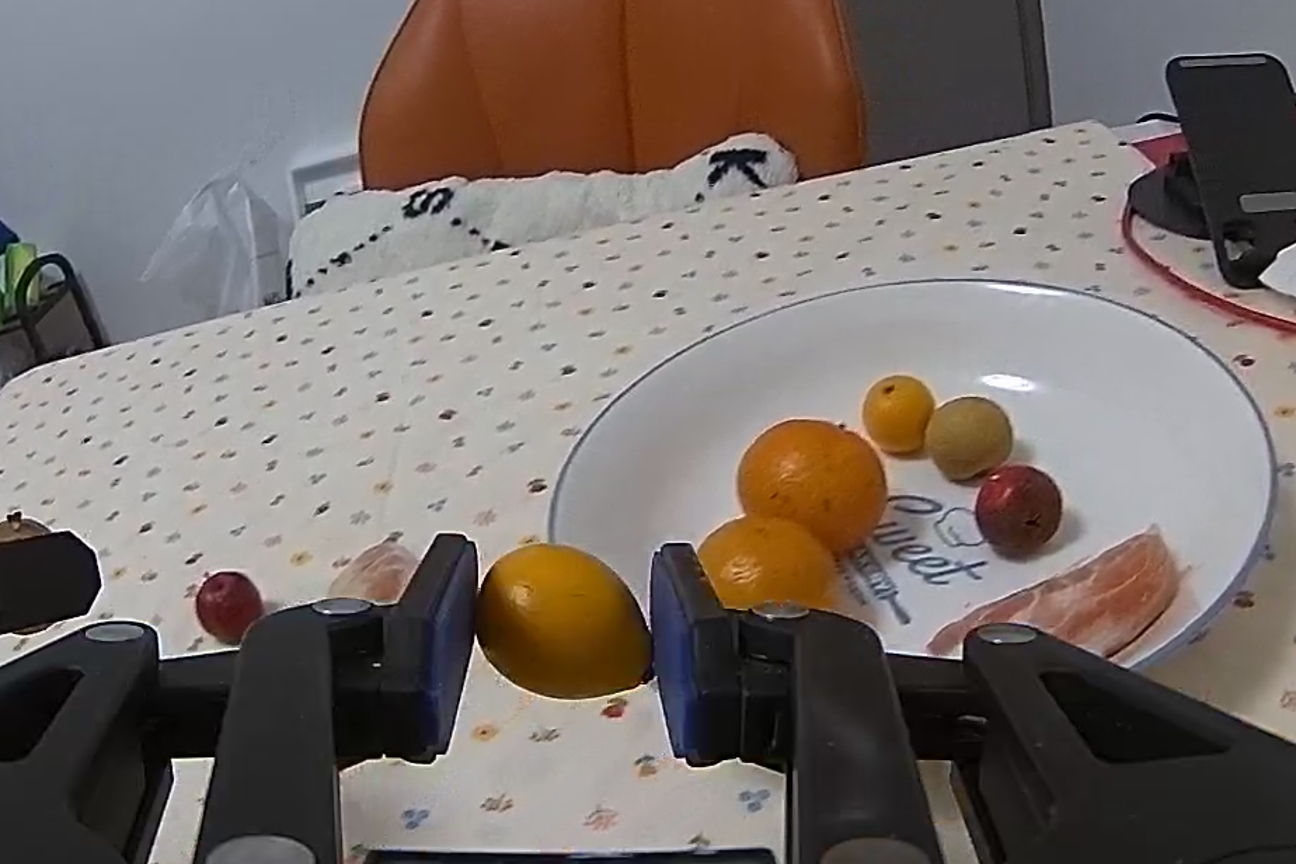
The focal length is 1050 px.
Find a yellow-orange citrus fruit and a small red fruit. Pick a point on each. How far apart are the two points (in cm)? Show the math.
Yellow-orange citrus fruit: pixel (563, 622), depth: about 12.3 cm
Small red fruit: pixel (1018, 509), depth: about 26.8 cm
Difference in the image plane: about 12.6 cm
Depth difference = 26.8 - 12.3 = 14.5 cm
Distance = sqrt(difference in the image plane^2 + depth difference^2) = sqrt(12.6^2 + 14.5^2) = 19.2 cm
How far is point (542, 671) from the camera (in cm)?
12.2
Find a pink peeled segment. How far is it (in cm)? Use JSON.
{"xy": [1089, 594], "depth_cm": 21.9}
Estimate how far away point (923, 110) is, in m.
1.790
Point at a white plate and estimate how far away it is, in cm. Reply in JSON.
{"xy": [1173, 369], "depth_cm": 28.5}
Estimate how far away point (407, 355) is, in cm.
51.5
